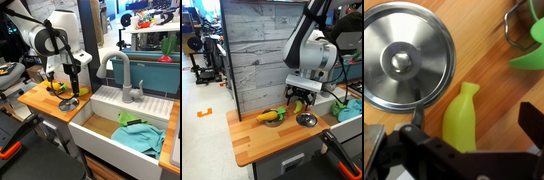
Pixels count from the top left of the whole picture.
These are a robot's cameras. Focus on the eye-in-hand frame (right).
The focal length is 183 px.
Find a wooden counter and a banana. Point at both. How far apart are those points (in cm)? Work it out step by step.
Wooden counter: at (489, 64), depth ≈ 17.8 cm
Banana: at (459, 119), depth ≈ 16.7 cm
Difference across the image ≈ 6.0 cm
Depth difference = 17.8 − 16.7 = 1.1 cm
Distance = √(difference across the image² + depth difference²) = √(6.0² + 1.1²) = 6.1 cm
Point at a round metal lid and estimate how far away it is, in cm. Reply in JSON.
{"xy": [429, 47], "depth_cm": 16.5}
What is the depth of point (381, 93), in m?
0.170
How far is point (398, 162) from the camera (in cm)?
10.4
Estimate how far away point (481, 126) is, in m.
0.194
